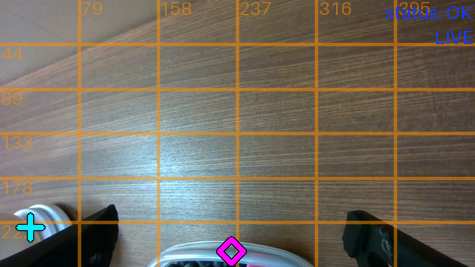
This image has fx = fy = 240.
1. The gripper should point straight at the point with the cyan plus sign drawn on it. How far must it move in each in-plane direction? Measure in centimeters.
Move 27.6 centimetres to the left and 17.7 centimetres down to align with the point with the cyan plus sign drawn on it.
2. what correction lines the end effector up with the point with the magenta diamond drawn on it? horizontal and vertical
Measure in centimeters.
The offset is 0.3 centimetres to the left and 8.3 centimetres down.
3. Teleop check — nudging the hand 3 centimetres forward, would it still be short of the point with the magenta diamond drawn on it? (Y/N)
Y
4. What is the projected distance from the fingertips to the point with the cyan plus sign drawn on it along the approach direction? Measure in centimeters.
Approximately 16.4 centimetres.
